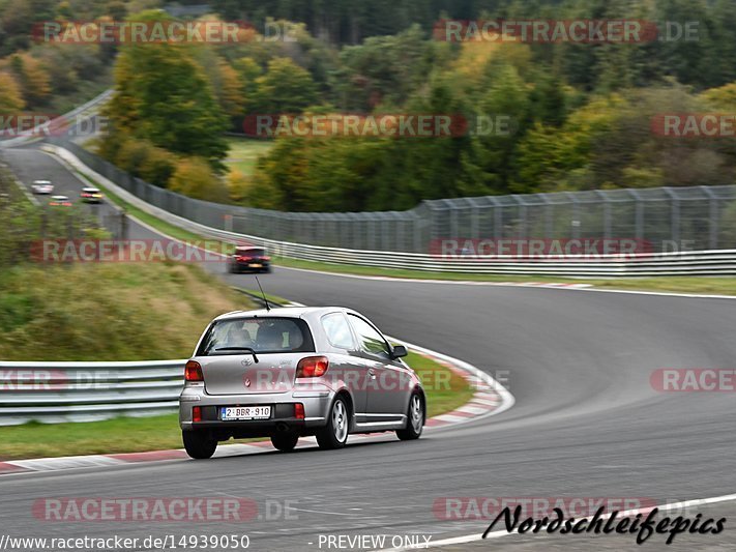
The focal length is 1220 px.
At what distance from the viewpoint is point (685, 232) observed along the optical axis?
116 ft

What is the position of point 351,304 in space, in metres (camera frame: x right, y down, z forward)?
(-0.46, 0.80, 33.63)

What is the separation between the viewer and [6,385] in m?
15.2

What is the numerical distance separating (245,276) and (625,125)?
21145 mm

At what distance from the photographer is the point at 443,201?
48.8 metres

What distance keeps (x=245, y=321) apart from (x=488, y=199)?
3357cm

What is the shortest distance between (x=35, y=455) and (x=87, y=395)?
3382 millimetres

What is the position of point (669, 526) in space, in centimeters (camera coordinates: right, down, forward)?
(162, 135, 655)

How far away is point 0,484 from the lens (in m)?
9.69

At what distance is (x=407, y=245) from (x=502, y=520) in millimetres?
45592

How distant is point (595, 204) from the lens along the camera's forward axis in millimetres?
38461

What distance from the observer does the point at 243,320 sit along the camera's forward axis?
38.6ft

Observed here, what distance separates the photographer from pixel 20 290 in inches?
774

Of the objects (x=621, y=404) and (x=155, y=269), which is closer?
(x=621, y=404)

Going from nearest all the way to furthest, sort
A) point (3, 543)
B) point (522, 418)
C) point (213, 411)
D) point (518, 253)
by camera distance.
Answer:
point (3, 543) < point (213, 411) < point (522, 418) < point (518, 253)

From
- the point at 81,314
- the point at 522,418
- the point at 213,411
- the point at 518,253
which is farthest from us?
the point at 518,253

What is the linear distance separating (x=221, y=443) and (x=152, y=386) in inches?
107

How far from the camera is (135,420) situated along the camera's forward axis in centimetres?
1598

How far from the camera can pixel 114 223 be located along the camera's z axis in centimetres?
3113

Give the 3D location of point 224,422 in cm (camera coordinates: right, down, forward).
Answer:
(-136, 138, 1150)

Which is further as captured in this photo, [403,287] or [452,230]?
[452,230]

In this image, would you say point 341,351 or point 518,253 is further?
point 518,253

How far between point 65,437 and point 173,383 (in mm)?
2823
